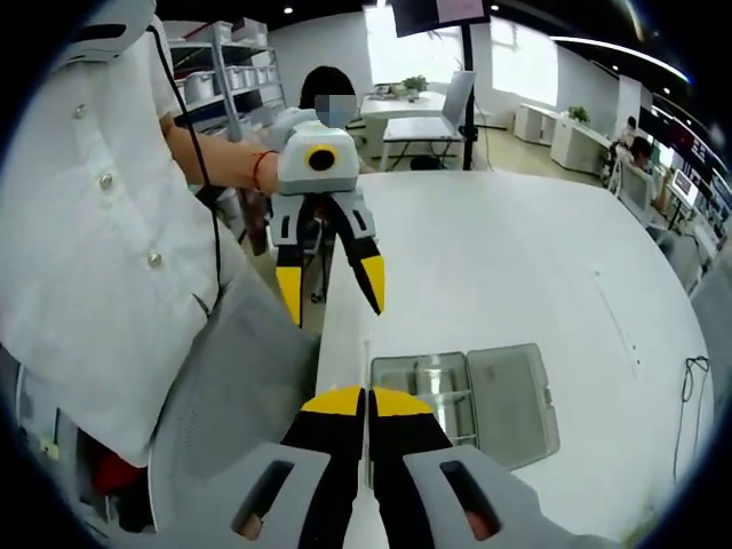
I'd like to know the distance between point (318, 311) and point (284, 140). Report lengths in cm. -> 115
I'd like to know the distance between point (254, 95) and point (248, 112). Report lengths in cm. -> 30
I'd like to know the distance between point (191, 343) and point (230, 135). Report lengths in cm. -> 216
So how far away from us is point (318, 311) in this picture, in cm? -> 128
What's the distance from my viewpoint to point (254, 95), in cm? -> 200
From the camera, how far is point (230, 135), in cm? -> 157
